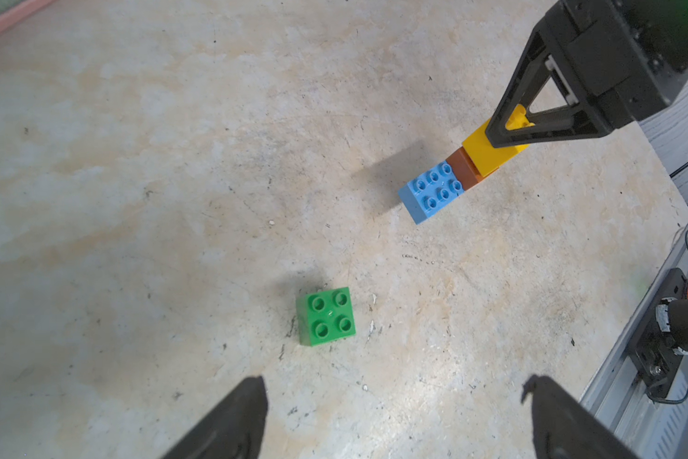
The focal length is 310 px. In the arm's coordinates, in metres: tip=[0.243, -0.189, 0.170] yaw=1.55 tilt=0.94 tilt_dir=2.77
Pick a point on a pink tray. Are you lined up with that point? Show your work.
Pink tray: at (16, 14)
Spot straight below the gripper: (295, 363)
Error right in the picture ~ -0.206 m
Error up in the picture ~ 0.202 m
Picture right, in the arm's axes = (cos(yaw), sin(yaw)) = (cos(1.55), sin(1.55)) = (0.021, 1.000)
Picture up, in the arm's axes = (-sin(yaw), cos(yaw)) = (-1.000, 0.021)
Move = error right * picture right + error up * picture up = -0.206 * (0.021, 1.000) + 0.202 * (-1.000, 0.021) = (-0.206, -0.202) m
New position = tip + move = (0.243, -0.189) + (-0.206, -0.202) = (0.037, -0.391) m
Distance to move = sqrt((-0.206)**2 + (-0.202)**2) = 0.289 m
Lined up (within 0.02 m)? 0.289 >= 0.02, so no
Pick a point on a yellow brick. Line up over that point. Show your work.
Yellow brick: at (487, 158)
Spot straight below the gripper: (295, 363)
Error right in the picture ~ 0.114 m
Error up in the picture ~ 0.137 m
Picture right, in the arm's axes = (cos(yaw), sin(yaw)) = (cos(1.55), sin(1.55)) = (0.021, 1.000)
Picture up, in the arm's axes = (-sin(yaw), cos(yaw)) = (-1.000, 0.021)
Move = error right * picture right + error up * picture up = 0.114 * (0.021, 1.000) + 0.137 * (-1.000, 0.021) = (-0.135, 0.117) m
New position = tip + move = (0.243, -0.189) + (-0.135, 0.117) = (0.108, -0.072) m
Distance to move = sqrt((-0.135)**2 + 0.117**2) = 0.179 m
Already lined up (within 0.02 m)? 0.179 >= 0.02, so no
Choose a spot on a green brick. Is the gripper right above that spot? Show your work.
Green brick: at (323, 309)
Spot straight below the gripper: (295, 363)
Error right in the picture ~ 0.007 m
Error up in the picture ~ 0.032 m
Picture right, in the arm's axes = (cos(yaw), sin(yaw)) = (cos(1.55), sin(1.55)) = (0.021, 1.000)
Picture up, in the arm's axes = (-sin(yaw), cos(yaw)) = (-1.000, 0.021)
Move = error right * picture right + error up * picture up = 0.007 * (0.021, 1.000) + 0.032 * (-1.000, 0.021) = (-0.032, 0.008) m
New position = tip + move = (0.243, -0.189) + (-0.032, 0.008) = (0.211, -0.181) m
Distance to move = sqrt((-0.032)**2 + 0.008**2) = 0.033 m
Lined up (within 0.02 m)? 0.033 >= 0.02, so no
